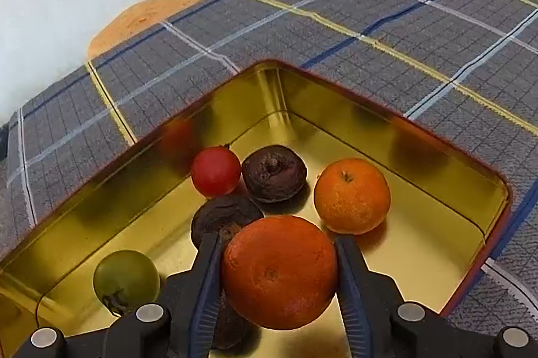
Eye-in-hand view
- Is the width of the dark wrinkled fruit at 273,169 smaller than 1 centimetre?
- No.
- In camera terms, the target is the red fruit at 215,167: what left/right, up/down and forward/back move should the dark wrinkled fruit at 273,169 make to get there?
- Left by 3.4 centimetres, then up by 0.1 centimetres, then forward by 0.2 centimetres.
